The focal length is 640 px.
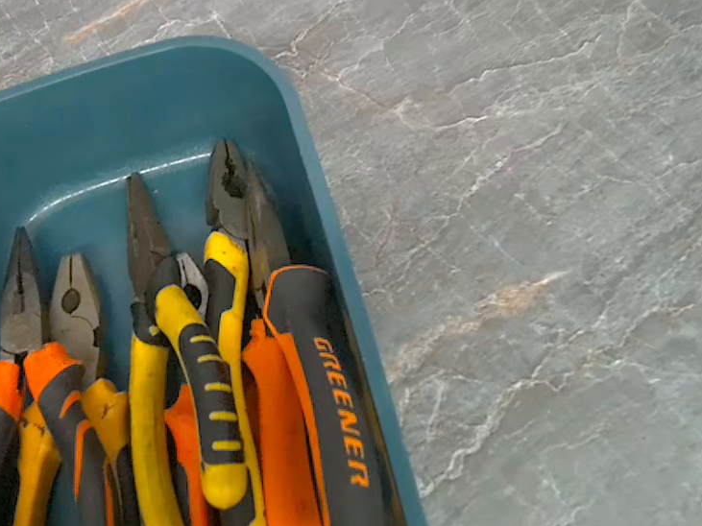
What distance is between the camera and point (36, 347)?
9.57 inches

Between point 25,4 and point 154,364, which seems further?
point 25,4

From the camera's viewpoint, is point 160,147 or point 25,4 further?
point 25,4

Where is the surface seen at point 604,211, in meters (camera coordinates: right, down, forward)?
(0.105, -0.022, 0.295)

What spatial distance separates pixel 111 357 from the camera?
271 mm

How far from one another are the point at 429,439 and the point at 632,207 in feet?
0.419

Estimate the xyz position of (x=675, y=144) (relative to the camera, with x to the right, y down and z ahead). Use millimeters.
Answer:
(139, -50, 307)

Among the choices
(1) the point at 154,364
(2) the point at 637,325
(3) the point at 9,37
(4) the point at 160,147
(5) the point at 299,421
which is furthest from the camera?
(3) the point at 9,37

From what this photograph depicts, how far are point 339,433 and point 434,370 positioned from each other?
0.299 feet

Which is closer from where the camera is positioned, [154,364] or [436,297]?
[154,364]

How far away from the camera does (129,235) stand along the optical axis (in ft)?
0.924

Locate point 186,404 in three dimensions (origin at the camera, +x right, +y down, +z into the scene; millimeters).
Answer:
(-63, 50, 243)

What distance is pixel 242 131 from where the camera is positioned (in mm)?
286

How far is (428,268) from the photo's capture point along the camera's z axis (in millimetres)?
287

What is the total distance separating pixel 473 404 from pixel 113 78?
0.634 ft

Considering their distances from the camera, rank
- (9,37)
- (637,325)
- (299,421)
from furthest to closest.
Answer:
(9,37), (637,325), (299,421)

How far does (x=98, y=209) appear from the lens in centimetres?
29.7

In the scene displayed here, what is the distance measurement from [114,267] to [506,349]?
17.2 cm

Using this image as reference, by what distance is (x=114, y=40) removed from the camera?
1.139ft

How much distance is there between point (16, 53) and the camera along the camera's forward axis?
1.140 feet

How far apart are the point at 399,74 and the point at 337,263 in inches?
5.78

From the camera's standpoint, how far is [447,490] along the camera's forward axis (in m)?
0.252

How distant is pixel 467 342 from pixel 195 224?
12.9 centimetres
